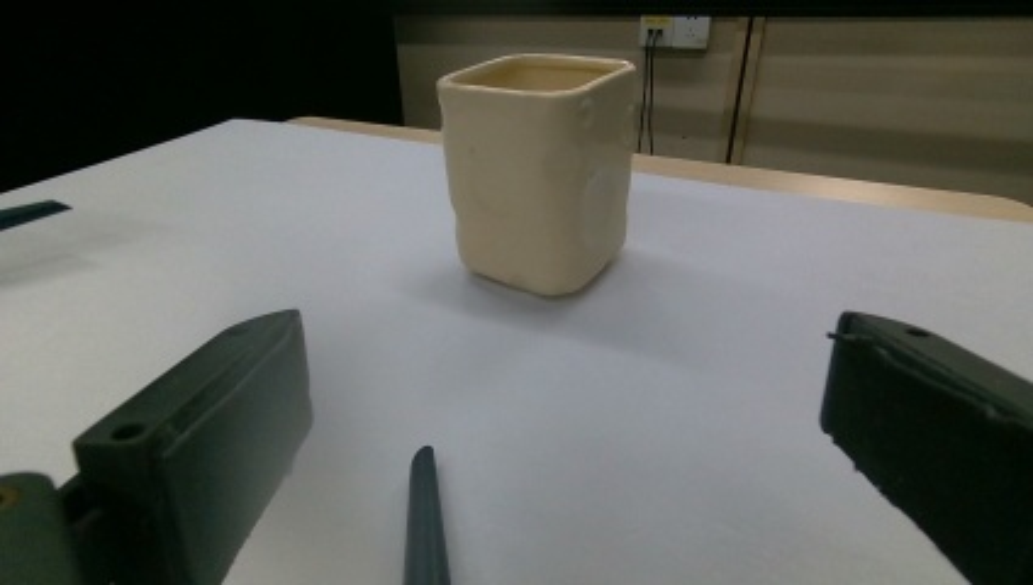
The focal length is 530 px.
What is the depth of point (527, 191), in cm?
25.0
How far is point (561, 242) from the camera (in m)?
0.261
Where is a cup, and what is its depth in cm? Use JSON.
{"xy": [537, 108], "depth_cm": 22.6}
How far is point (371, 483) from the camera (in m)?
0.193
